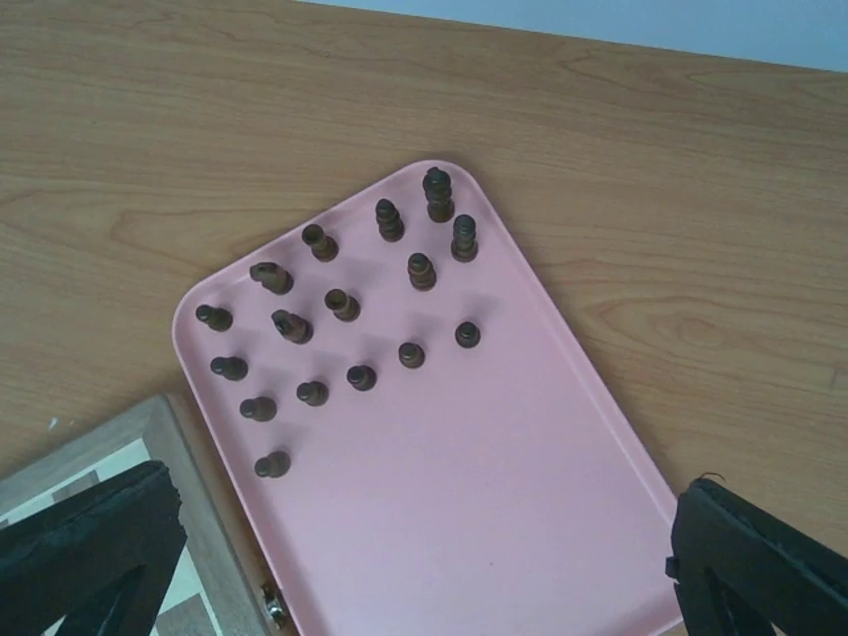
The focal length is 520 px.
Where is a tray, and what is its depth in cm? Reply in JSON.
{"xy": [504, 530], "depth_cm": 30.1}
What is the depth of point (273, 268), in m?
0.311
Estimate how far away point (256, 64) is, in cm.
38.2
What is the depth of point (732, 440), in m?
0.301
